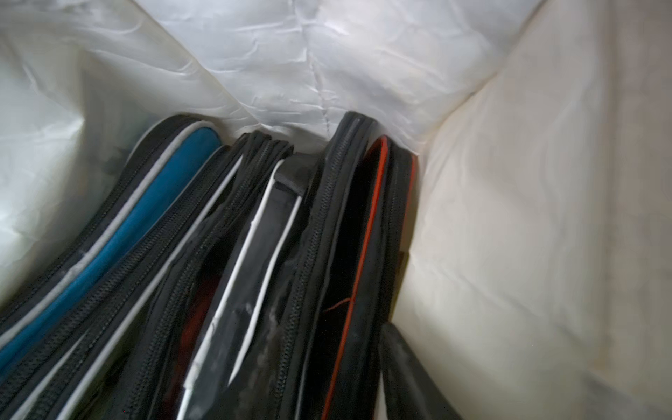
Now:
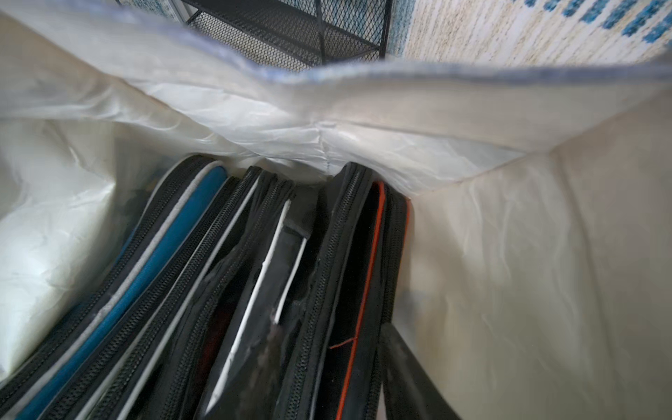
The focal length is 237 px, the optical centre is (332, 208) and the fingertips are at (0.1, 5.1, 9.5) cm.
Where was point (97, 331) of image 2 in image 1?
[67, 292]
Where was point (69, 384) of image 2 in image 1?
[34, 346]
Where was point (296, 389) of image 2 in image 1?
[285, 354]
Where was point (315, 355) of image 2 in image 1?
[307, 317]
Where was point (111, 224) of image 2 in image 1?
[87, 174]
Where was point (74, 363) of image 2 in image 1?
[40, 324]
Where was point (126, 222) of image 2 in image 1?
[110, 182]
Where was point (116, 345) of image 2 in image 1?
[90, 307]
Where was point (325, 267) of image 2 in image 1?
[318, 219]
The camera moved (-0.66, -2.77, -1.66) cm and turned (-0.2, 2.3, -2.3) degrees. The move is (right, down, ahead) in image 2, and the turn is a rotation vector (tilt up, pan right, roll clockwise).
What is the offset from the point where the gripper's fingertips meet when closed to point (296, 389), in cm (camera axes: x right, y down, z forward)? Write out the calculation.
In image 1: (285, 354)
Lens distortion: small, but non-square pixels can throw off triangulation
Estimated depth ≈ 12.6 cm
Right of the camera ≈ -1.9 cm
Down from the camera ≈ 9.0 cm
Offset = (right, down, depth) − fingertips = (-1.9, 9.0, 12.6) − (0.1, 5.1, 9.5) = (-2.0, 3.9, 3.1) cm
Between the fingers? no
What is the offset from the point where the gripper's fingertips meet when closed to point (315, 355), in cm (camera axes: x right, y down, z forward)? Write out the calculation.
In image 1: (307, 317)
Lens distortion: small, but non-square pixels can throw off triangulation
Estimated depth ≈ 13.2 cm
Right of the camera ≈ -0.9 cm
Down from the camera ≈ 7.7 cm
Offset = (right, down, depth) − fingertips = (-0.9, 7.7, 13.2) − (0.1, 5.1, 9.5) = (-1.0, 2.6, 3.7) cm
Between the fingers? no
